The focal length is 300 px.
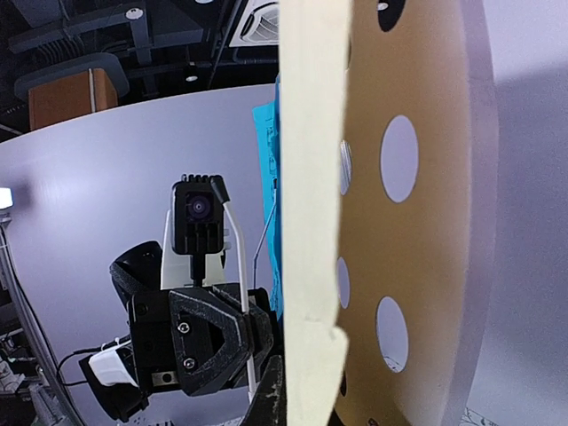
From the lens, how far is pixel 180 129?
73.5 cm

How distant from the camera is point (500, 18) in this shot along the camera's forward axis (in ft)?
1.130

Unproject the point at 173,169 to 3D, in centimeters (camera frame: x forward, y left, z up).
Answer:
(73.5, 28.6, 10.6)

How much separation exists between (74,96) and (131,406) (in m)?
2.663

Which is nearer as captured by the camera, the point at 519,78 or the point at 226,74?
the point at 519,78

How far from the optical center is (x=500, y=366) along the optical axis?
0.488m

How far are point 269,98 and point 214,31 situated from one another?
262.2cm

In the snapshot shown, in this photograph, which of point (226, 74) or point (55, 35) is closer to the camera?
point (55, 35)

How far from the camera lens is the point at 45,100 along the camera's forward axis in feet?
6.468

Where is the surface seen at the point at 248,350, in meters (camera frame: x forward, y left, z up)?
(0.118, 0.016, -0.058)

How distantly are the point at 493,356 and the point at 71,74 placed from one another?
3223mm

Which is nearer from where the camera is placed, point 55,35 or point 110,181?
point 110,181

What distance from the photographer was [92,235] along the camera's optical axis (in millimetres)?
669

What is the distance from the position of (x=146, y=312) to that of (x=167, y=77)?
3987 mm

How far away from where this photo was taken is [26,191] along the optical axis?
1.950 feet

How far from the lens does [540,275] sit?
395 mm

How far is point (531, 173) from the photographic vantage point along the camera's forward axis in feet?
1.264
